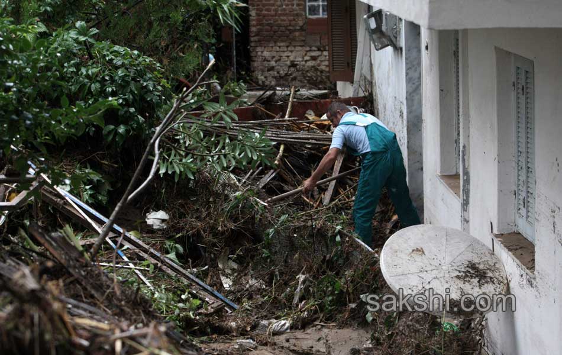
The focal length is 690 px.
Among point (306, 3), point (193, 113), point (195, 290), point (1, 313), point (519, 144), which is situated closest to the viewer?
point (1, 313)

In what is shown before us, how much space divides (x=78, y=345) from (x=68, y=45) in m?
5.79

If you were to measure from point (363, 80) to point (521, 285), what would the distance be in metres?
7.86

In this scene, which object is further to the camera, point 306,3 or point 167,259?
point 306,3

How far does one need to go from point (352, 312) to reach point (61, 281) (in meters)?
4.07

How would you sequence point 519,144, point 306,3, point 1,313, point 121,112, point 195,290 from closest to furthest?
point 1,313, point 519,144, point 195,290, point 121,112, point 306,3

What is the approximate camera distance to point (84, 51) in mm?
7758

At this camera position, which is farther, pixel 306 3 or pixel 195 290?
pixel 306 3

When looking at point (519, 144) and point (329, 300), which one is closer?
point (519, 144)

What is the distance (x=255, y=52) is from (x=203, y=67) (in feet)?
12.8

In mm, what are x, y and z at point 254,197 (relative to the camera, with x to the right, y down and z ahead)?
(-295, 222, 7730)

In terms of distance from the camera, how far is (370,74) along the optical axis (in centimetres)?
1195

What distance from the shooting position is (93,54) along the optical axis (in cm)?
773

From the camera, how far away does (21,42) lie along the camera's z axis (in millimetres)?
3816

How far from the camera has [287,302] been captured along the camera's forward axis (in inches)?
265

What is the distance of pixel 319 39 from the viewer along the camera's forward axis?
56.4 ft

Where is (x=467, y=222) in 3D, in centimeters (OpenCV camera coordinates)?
(173, 41, 638)

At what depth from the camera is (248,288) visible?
7031mm

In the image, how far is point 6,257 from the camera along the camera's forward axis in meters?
3.07

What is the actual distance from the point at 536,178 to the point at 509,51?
38.8 inches

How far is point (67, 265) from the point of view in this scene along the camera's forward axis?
9.87 ft

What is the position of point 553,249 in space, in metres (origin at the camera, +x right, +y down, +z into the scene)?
(1.68, 0.45, 4.27)

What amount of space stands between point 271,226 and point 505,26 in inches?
161
